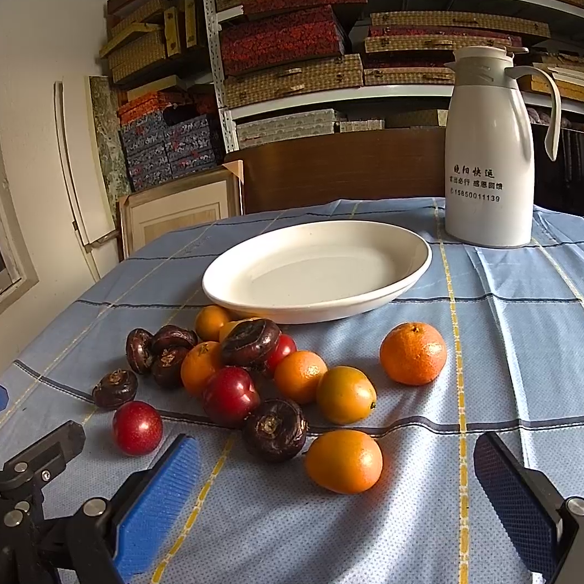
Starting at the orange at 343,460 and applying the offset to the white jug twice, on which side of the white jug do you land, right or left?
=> Right
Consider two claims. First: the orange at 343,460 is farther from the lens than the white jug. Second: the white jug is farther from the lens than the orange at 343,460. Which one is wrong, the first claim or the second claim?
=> The first claim
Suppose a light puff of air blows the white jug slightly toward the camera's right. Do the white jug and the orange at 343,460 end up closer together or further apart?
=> Further apart
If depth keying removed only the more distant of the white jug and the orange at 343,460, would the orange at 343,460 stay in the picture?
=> Yes
